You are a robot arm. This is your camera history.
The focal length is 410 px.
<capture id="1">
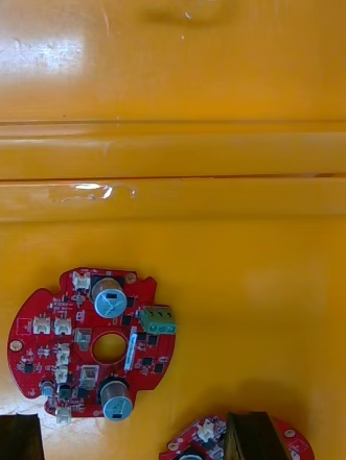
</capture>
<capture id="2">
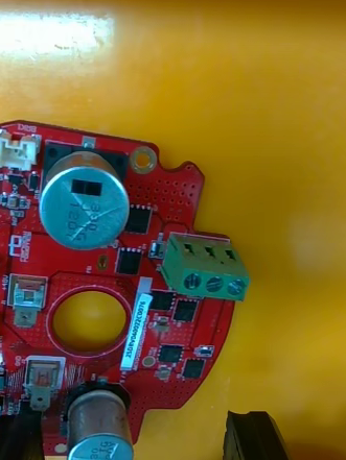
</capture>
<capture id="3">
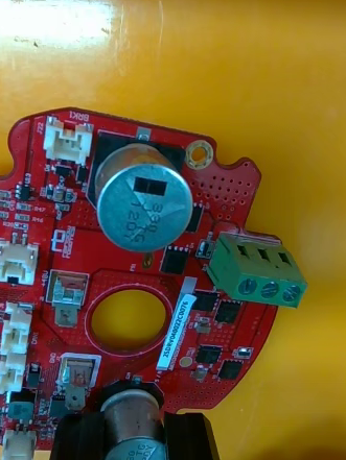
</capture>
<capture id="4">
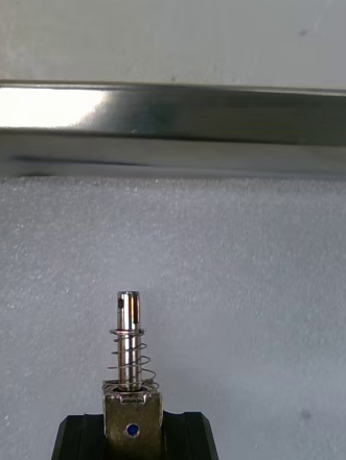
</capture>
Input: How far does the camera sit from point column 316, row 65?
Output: 12.1 cm
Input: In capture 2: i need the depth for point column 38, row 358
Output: 10.3 cm
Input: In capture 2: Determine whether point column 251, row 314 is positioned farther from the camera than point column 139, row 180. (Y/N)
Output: Y
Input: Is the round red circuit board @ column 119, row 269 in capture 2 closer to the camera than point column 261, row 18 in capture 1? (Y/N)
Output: Y
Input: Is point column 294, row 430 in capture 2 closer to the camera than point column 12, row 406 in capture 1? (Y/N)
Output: Y
